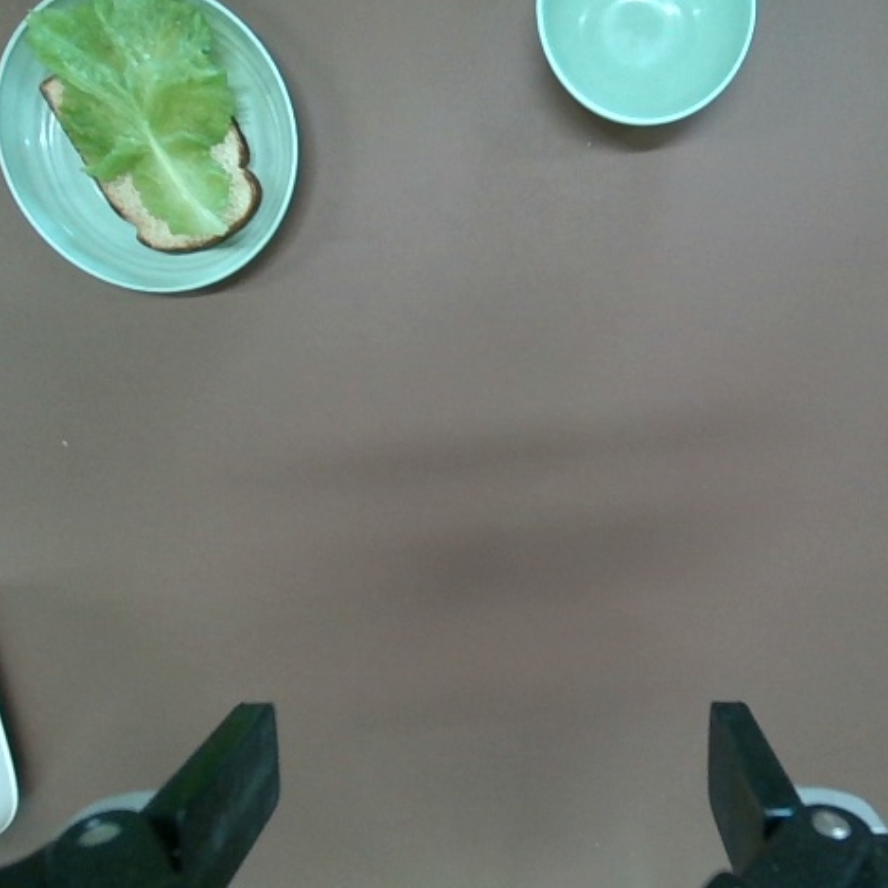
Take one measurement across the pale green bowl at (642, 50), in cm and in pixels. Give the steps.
Actual size ~ 12.6 cm
Edge pixels: (546, 52), (746, 52)
Size in the image = 746 - 546 = 200 px
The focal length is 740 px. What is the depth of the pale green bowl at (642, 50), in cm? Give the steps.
Depth = focal length * actual size / size in the image = 740 * 12.6 / 200 = 46.6 cm
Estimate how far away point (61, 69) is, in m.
0.467
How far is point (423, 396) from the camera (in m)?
0.546
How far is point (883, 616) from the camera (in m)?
0.587
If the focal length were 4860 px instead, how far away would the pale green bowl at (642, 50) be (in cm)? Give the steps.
Depth = focal length * actual size / size in the image = 4860 * 12.6 / 200 = 306.2 cm
